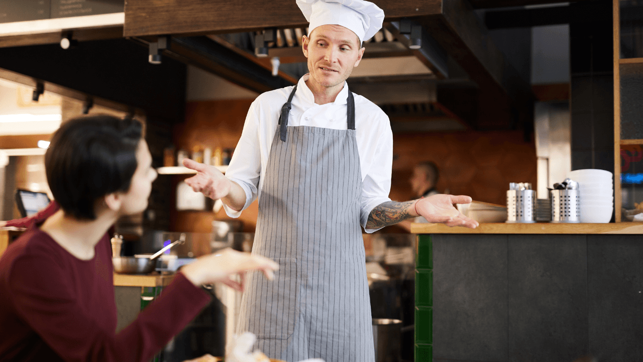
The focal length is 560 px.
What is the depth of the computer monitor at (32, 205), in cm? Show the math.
Edges: (15, 201), (50, 201)
Actual size ≈ 24.6 cm
Apparent size = 50 − 15 = 35 px
Depth = focal length × actual size ÷ apparent size = 560 × 24.6 ÷ 35 = 393.6 cm
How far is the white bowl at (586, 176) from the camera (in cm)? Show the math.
Edges: (567, 177), (612, 174)
Actual size ≈ 21.2 cm
Apparent size = √((612 − 567)² + (177 − 174)²) = 45 px
Depth = focal length × actual size ÷ apparent size = 560 × 21.2 ÷ 45 = 263.8 cm
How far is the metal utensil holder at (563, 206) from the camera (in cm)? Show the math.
Edges: (565, 189), (565, 222)
Actual size ≈ 15.2 cm
Apparent size = 222 − 189 = 33 px
Depth = focal length × actual size ÷ apparent size = 560 × 15.2 ÷ 33 = 257.9 cm
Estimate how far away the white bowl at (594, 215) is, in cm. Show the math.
Edges: (580, 214), (612, 214)
Actual size ≈ 14.4 cm
Apparent size = 612 − 580 = 32 px
Depth = focal length × actual size ÷ apparent size = 560 × 14.4 ÷ 32 = 252.0 cm
